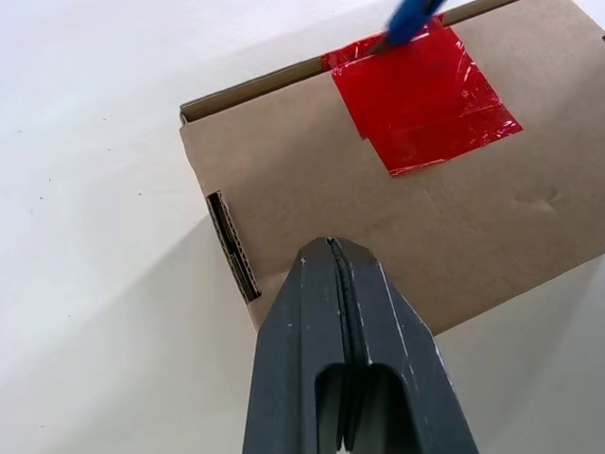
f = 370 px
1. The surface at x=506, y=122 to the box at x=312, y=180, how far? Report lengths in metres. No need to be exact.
0.06 metres
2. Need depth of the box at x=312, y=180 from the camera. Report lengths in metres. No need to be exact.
0.11 metres
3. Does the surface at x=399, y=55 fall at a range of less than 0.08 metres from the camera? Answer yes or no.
no
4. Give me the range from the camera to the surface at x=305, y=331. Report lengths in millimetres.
61 millimetres
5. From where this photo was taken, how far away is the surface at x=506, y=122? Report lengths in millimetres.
113 millimetres
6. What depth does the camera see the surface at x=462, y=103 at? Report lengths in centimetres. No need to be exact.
11 centimetres
